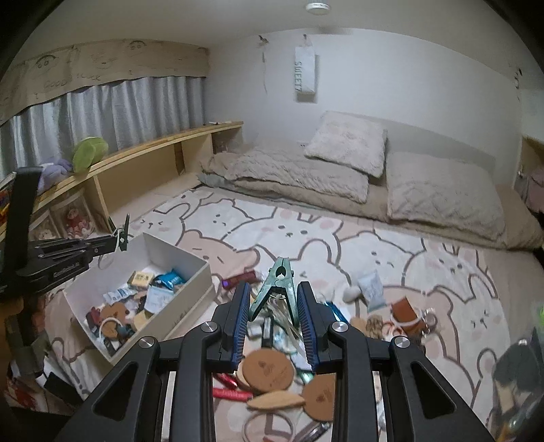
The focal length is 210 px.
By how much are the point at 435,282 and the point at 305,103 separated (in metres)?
1.141

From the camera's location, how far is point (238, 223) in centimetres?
80.2

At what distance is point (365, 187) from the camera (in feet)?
2.837

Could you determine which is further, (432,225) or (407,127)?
(407,127)

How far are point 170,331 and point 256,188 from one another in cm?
73.9

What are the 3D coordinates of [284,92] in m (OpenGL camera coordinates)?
(0.064, 0.875, -1.081)

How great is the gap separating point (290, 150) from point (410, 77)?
33.18 inches

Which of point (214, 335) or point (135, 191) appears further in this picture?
point (135, 191)

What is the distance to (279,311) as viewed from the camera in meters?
0.453

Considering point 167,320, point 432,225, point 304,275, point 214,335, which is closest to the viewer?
point 214,335

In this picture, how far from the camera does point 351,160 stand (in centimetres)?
90.2

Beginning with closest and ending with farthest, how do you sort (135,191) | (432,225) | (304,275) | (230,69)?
(304,275) → (432,225) → (135,191) → (230,69)

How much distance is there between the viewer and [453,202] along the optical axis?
661 millimetres

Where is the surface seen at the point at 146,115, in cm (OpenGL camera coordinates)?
(-72.6, 67.8, -89.7)

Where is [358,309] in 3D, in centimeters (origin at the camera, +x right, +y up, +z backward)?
(20.7, -18.5, -46.4)

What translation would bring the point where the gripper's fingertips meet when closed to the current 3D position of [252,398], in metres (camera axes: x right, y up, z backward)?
(-0.039, -0.255, -0.160)

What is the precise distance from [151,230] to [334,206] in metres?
0.758

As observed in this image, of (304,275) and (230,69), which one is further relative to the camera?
(230,69)

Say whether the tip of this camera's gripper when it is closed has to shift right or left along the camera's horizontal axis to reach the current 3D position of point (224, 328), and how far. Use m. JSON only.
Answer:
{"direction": "left", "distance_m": 0.021}

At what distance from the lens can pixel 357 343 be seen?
6.5cm

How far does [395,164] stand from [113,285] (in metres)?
1.246

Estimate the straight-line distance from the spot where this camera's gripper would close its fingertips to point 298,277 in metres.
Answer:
0.441

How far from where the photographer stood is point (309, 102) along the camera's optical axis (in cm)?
106.5

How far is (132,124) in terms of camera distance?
834 millimetres

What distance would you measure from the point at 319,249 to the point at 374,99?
0.932 metres

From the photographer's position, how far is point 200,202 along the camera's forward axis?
36.35 inches

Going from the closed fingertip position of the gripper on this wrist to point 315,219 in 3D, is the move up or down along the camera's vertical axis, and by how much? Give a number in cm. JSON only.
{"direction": "up", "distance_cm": 9.5}
